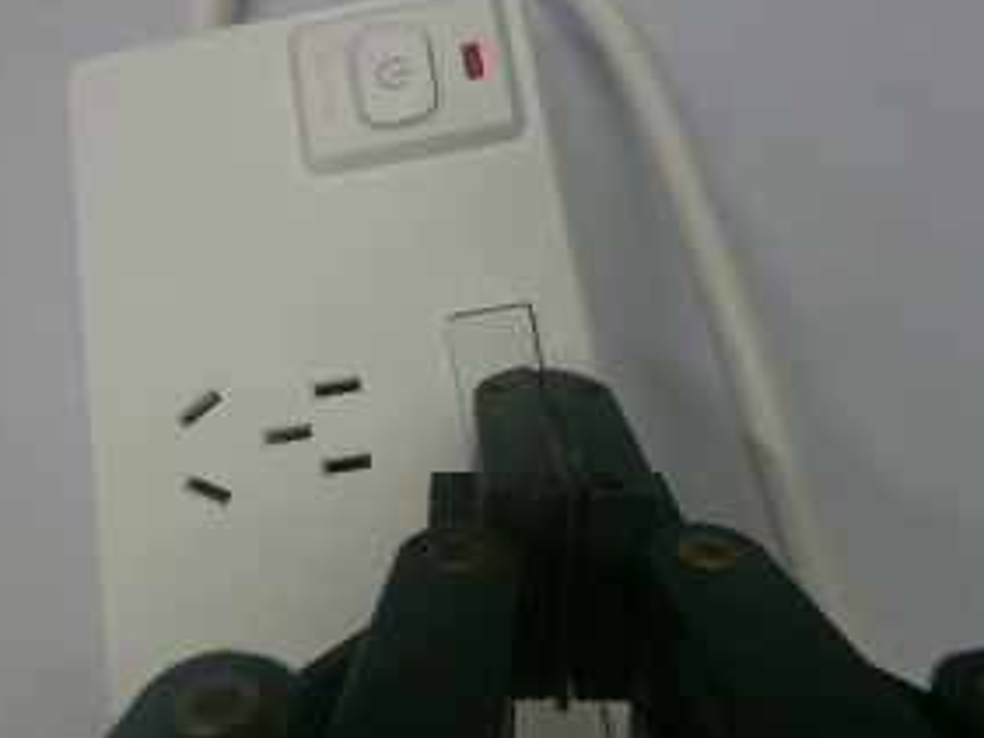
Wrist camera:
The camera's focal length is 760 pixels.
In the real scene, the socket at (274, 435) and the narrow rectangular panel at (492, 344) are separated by 0.038 m, point to point.
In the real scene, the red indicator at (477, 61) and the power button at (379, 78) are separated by 0.017 m, point to point.
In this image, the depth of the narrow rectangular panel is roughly 0.122 m.
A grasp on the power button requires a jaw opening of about 0.014 m.
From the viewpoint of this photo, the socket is 0.123 m away.
